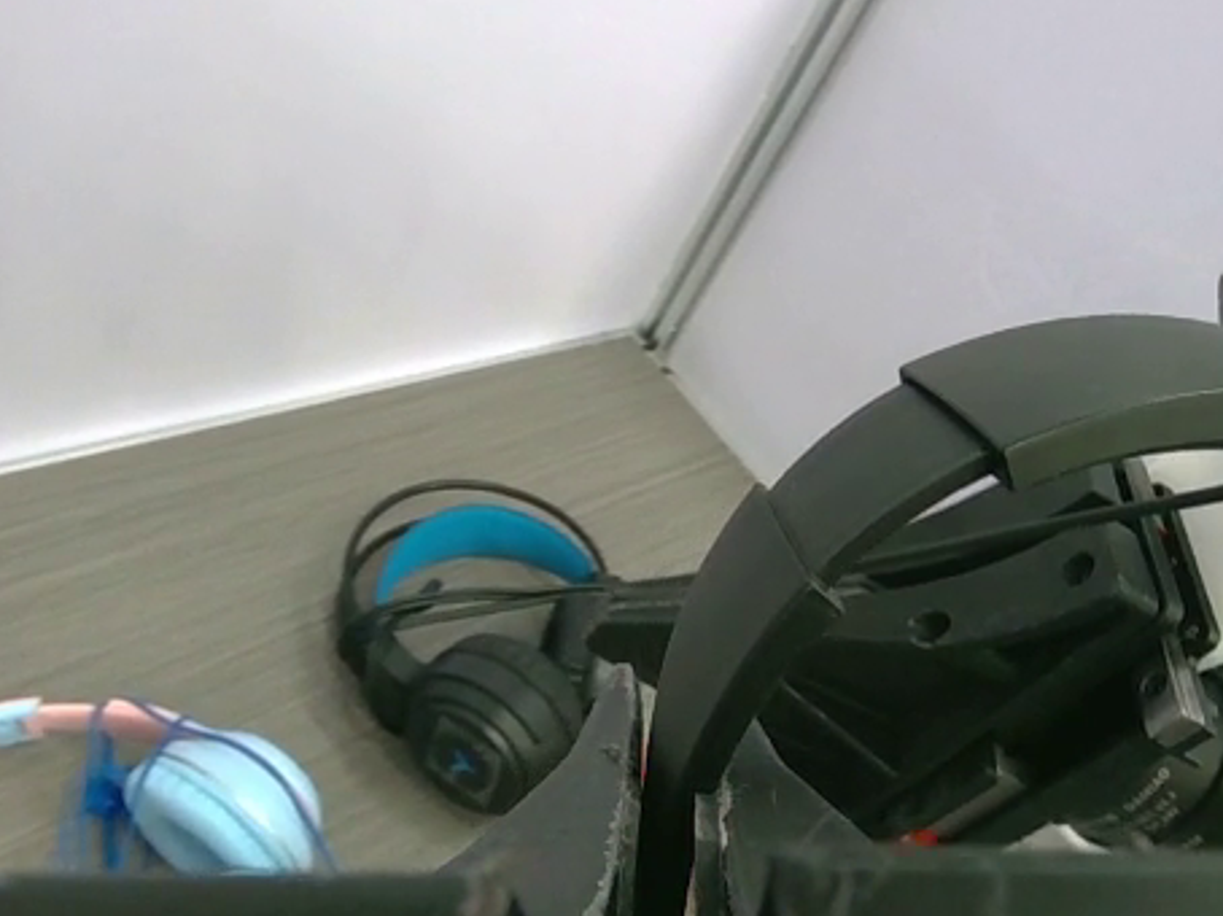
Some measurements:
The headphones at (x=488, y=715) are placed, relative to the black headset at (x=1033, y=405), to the left in this shot.
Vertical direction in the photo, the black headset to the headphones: down.
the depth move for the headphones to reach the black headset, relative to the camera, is closer
